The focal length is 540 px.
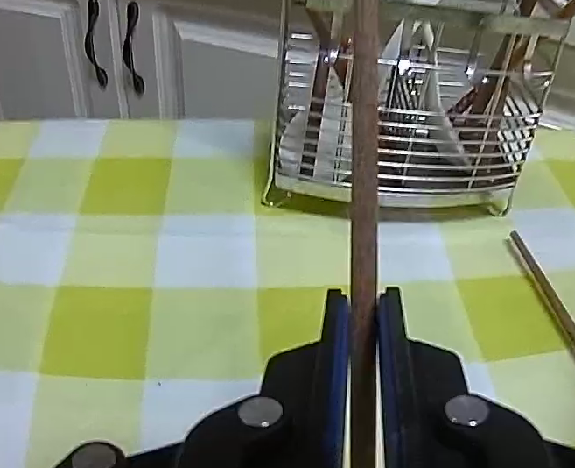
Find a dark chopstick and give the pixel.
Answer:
(363,141)

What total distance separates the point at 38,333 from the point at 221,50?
1.419ft

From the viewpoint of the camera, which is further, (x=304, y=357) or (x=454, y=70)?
(x=454, y=70)

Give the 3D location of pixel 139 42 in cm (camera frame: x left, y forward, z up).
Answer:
(19.2, 63.4, 23.4)

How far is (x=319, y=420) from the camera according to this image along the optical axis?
3.30 inches

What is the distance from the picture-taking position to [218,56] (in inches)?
23.94

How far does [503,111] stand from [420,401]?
0.769 ft

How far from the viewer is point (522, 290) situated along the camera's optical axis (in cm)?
29.5

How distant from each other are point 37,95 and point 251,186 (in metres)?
0.59

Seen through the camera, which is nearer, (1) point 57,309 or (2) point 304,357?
(2) point 304,357

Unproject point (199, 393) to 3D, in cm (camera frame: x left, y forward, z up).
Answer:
(4.2, 24.6, -7.5)

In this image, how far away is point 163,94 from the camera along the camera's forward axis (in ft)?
2.23

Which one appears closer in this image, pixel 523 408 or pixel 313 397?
pixel 313 397

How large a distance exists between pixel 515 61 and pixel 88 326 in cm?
26.0

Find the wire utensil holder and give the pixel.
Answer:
(408, 124)

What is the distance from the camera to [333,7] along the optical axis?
23.4 centimetres

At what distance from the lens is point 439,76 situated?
0.850 ft

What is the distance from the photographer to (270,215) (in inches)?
13.14

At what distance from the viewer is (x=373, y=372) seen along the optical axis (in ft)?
0.40
